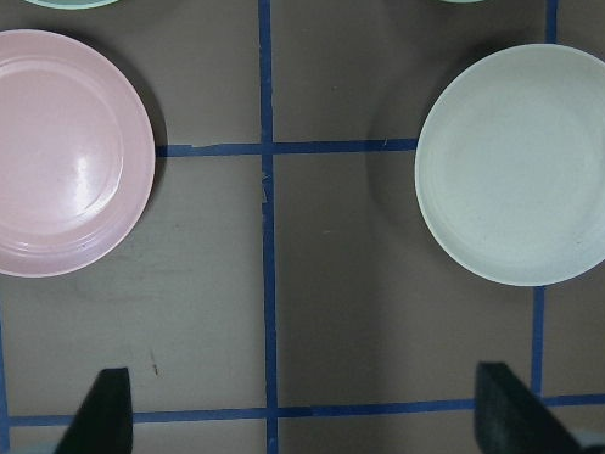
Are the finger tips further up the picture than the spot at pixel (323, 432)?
yes
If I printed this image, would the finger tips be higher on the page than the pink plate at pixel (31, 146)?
no
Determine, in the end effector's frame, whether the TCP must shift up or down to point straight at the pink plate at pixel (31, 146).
up
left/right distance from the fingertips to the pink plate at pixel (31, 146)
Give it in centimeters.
20.4 left
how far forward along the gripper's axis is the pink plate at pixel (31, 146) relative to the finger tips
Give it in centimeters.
32.1
